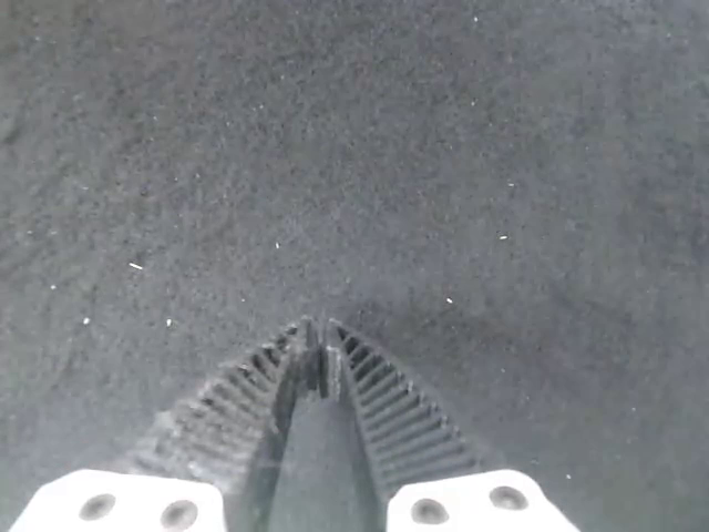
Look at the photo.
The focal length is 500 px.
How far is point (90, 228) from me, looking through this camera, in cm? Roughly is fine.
Point (90, 228) sits about 14 cm away.
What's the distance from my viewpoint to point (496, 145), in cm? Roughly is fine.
Roughly 14 cm from the viewpoint.
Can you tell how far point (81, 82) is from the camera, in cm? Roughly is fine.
It's 15 cm away.
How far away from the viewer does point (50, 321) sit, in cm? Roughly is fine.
Somewhere near 14 cm.
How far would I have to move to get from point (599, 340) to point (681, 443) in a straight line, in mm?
It comes to 35 mm.
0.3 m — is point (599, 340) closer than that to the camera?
Yes.
